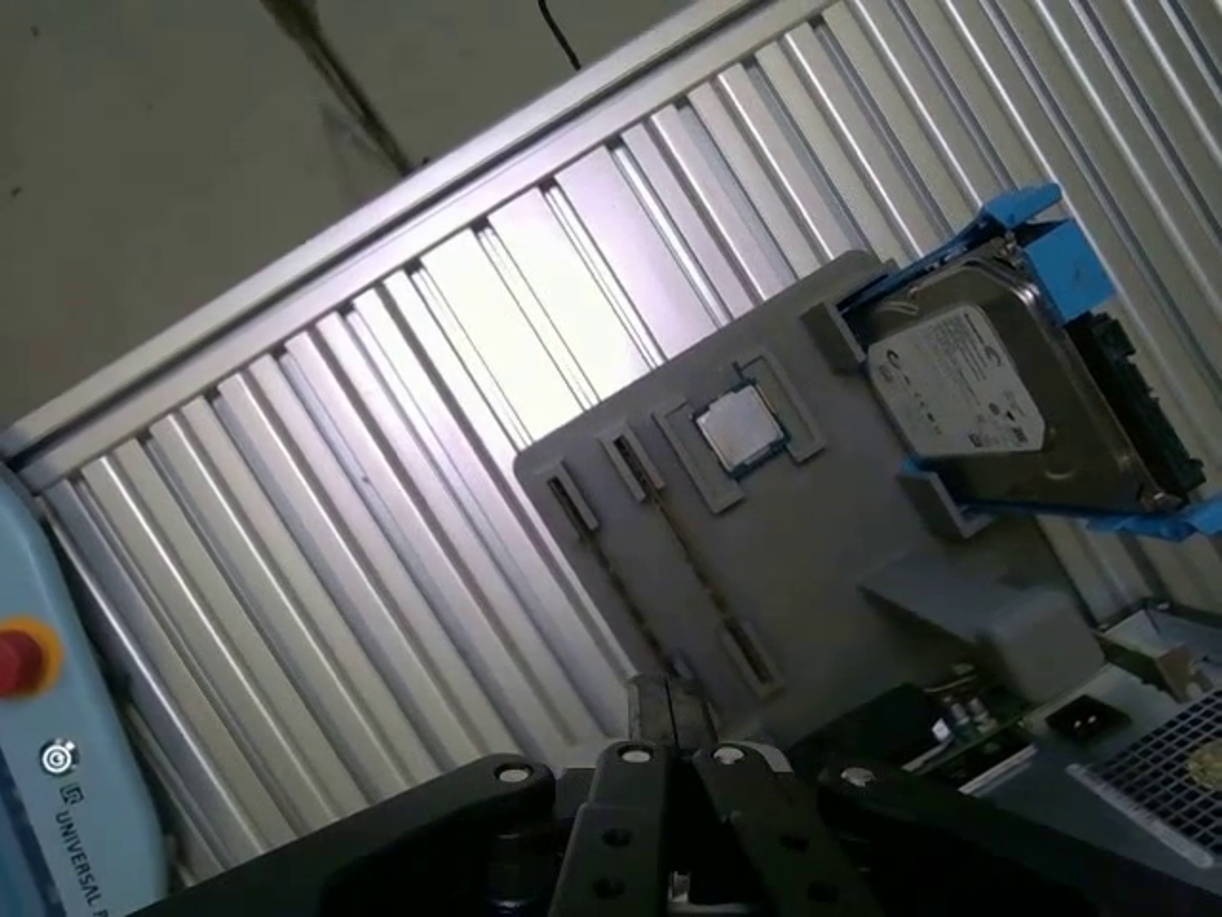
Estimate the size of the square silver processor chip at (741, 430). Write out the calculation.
Actual size ≈ 3.5 cm
Endpoints: (721, 398), (760, 459)
Size in the image = √((760 - 721)² + (459 - 398)²) = 72 px
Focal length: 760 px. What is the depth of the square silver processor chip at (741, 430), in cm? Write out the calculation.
Depth = focal length · actual size / size in the image = 760 · 3.5 / 72 = 36.9 cm
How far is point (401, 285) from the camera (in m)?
0.374
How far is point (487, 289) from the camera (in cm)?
37.5
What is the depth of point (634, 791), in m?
0.097
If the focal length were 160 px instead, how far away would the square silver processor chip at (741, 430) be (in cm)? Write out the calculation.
Depth = focal length · actual size / size in the image = 160 · 3.5 / 72 = 7.8 cm
